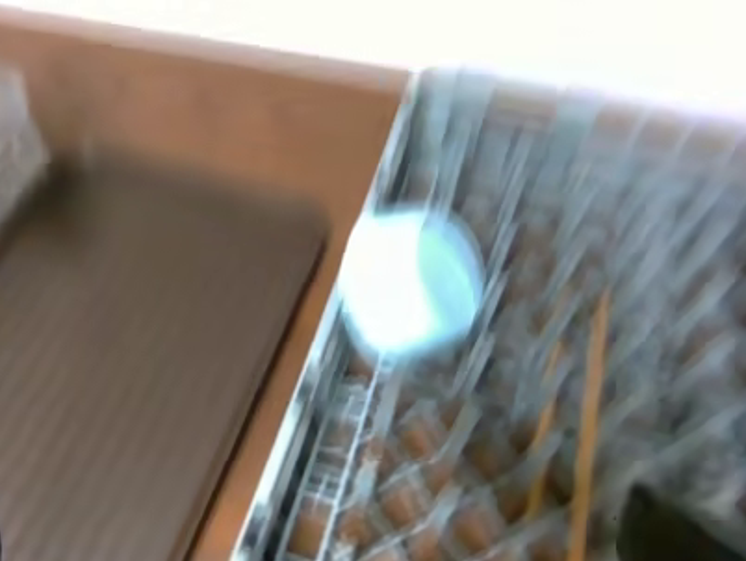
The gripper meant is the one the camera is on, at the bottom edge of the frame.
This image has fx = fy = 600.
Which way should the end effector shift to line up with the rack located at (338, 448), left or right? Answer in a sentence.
To center on the rack located at (338, 448), the arm must translate right.

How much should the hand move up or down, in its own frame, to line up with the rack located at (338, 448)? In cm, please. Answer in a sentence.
For the arm to point straight at the rack located at (338, 448), its up/down shift in the gripper's own frame is 22.0 centimeters down.

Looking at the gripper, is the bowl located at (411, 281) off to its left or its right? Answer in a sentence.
To line up with the bowl located at (411, 281), the gripper must shift right.

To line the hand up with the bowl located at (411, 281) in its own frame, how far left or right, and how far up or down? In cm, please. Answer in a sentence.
The alignment correction needed for the bowl located at (411, 281) in the tool frame is 6.7 centimeters right and 8.4 centimeters down.

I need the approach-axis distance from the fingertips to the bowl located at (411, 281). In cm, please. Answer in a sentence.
The axial distance from the jaws to the bowl located at (411, 281) is 33.0 centimeters.

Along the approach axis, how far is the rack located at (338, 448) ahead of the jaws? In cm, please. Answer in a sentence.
Depth-wise, along the approach, the rack located at (338, 448) lies in front of the fingers by 31.8 centimeters.

